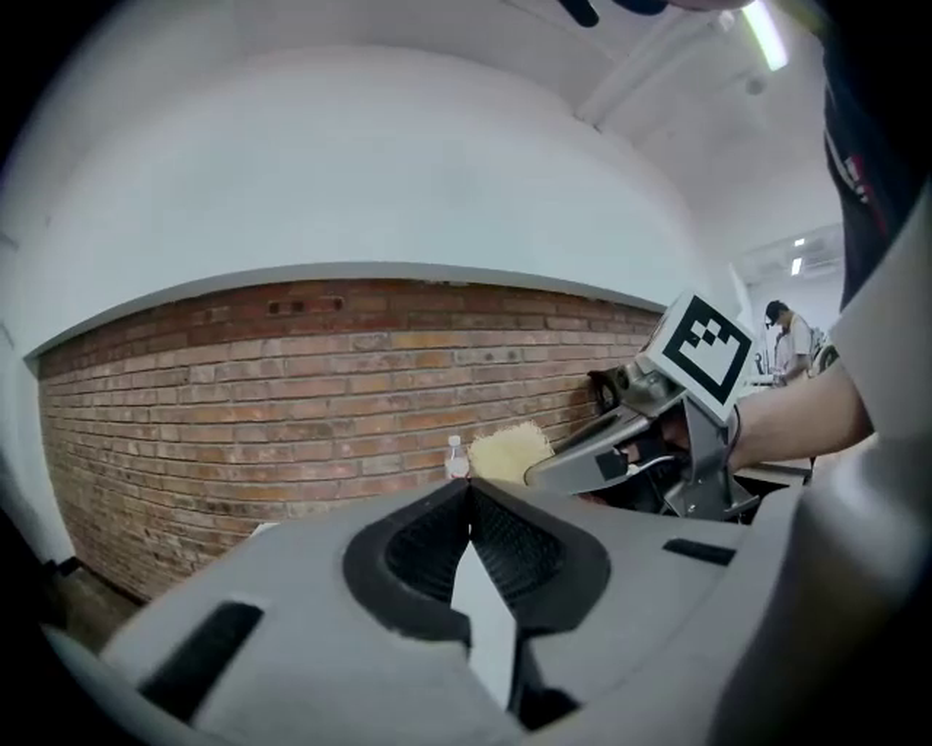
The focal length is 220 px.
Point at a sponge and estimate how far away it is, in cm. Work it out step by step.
Location: (507, 452)
Edges: (470, 472), (550, 443)
Apparent size = sqrt((550 - 470)^2 + (472 - 443)^2) = 85 px
Actual size: about 7.1 cm
Depth = focal length * actual size / apparent size = 220 * 7.1 / 85 = 18.4 cm
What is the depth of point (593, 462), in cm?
12.9
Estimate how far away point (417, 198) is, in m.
0.495
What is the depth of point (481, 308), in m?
0.699
